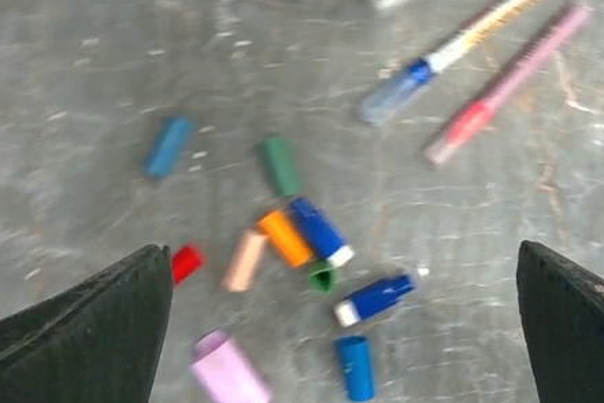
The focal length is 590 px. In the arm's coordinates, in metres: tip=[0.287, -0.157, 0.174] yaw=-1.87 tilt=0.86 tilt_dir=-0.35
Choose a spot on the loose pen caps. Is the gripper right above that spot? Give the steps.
Loose pen caps: at (288, 239)
Spot straight below the gripper: (329, 211)
Offset right in the image ≈ -0.021 m
Offset up in the image ≈ -0.013 m
Image right, in the arm's axes = (cos(yaw), sin(yaw)) = (cos(-1.87), sin(-1.87)) = (-0.295, -0.956)
Image up, in the arm's axes = (-sin(yaw), cos(yaw)) = (0.956, -0.295)
Move = offset right · image right + offset up · image up = -0.021 · (-0.295, -0.956) + (-0.013) · (0.956, -0.295) = (-0.006, 0.024) m
Target = tip + move = (0.287, -0.157) + (-0.006, 0.024) = (0.281, -0.133) m
Distance to move = √((-0.006)² + 0.024²) = 0.025 m
Lined up (within 0.02 m)? 0.025 ≥ 0.02, so no
